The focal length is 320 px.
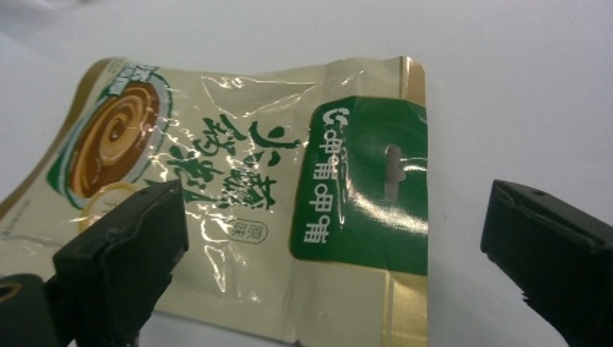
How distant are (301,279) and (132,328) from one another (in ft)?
0.191

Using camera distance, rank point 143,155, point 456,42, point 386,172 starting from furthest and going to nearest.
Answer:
point 456,42 → point 143,155 → point 386,172

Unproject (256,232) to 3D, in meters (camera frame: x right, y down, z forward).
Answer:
(-0.020, 0.024, 0.126)

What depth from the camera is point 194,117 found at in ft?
0.489

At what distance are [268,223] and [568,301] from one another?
93 mm

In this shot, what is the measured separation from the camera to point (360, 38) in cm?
19.8

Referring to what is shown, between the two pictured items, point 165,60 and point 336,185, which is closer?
point 336,185

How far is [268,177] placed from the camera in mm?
136

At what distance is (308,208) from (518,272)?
68 millimetres

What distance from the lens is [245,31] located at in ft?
0.675

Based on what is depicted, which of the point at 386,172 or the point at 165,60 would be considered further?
the point at 165,60

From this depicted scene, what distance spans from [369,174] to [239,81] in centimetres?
8.7

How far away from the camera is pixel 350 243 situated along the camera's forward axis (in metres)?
0.109

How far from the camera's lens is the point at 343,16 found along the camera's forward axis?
0.689ft

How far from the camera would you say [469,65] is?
18.3 centimetres

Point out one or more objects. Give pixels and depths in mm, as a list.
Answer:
- pouch [246, 180]: 137 mm

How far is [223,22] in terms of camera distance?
0.211 m

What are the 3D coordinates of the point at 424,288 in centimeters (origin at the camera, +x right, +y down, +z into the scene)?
(3.8, 3.7, 10.0)
